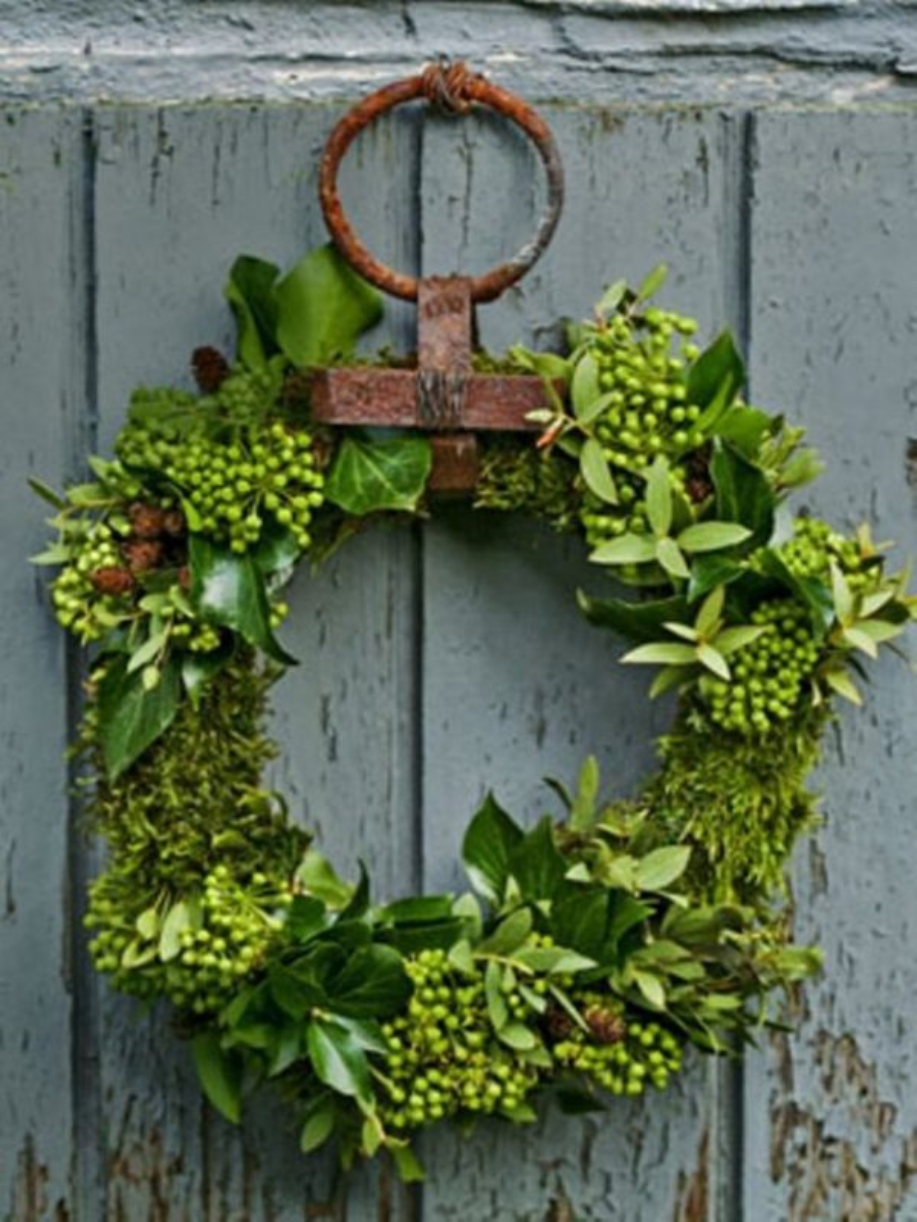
The dark green leaf near (135, 712) measures 0.03 meters across.
The rusty metal ring near (456, 101) measures 0.11 meters across.
The ivy leaf near (323, 309) measures 0.05 meters across.
Judging from the image, the dark green leaf near (135, 712) is about 0.06 meters long.
The rusty metal ring near (456, 101) lies at roughly 1.59 meters from the camera.
In reality, between the green berry cluster near (641, 411) and the rusted metal bracket near (437, 303), the bigger object is the rusted metal bracket.
